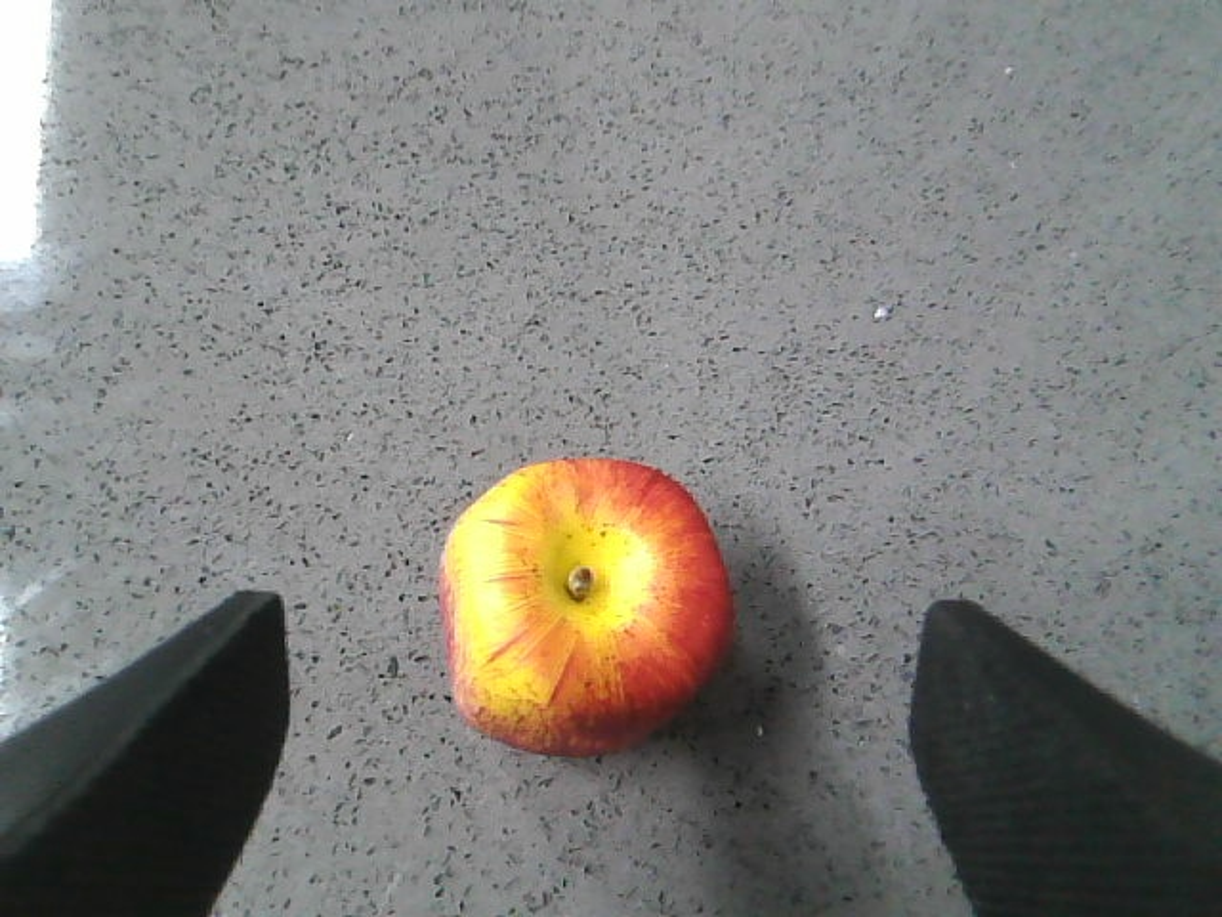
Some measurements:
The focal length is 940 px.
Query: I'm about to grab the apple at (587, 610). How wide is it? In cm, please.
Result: 6.4 cm.
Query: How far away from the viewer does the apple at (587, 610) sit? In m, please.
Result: 0.208 m.
